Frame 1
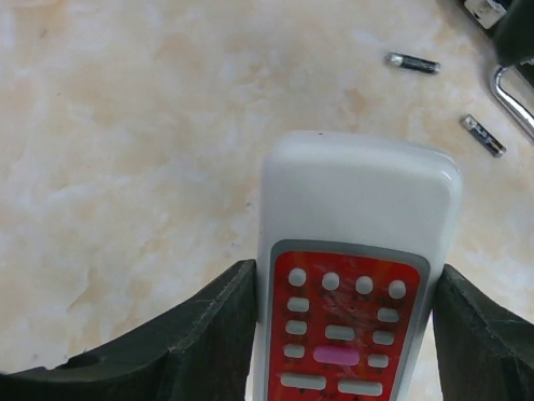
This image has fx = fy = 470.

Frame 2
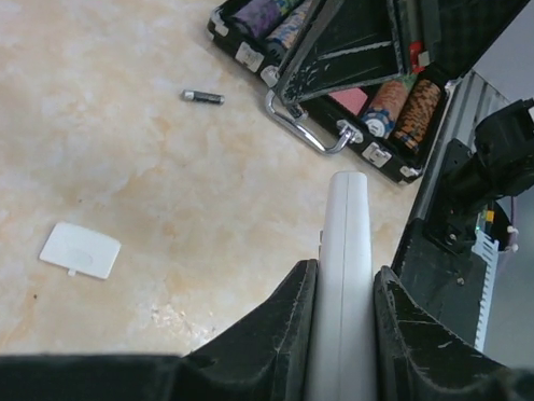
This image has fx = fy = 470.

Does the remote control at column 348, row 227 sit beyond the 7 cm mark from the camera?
Yes.
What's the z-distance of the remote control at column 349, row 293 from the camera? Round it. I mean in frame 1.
13 cm.
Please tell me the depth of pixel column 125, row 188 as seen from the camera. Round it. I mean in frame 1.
30 cm.
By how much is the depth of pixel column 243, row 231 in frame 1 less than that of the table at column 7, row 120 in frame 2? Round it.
11 cm.
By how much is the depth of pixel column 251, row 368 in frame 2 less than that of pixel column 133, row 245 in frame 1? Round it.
22 cm.
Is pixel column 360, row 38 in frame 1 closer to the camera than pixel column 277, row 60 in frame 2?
Yes.
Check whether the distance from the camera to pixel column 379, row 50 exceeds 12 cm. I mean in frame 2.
Yes.
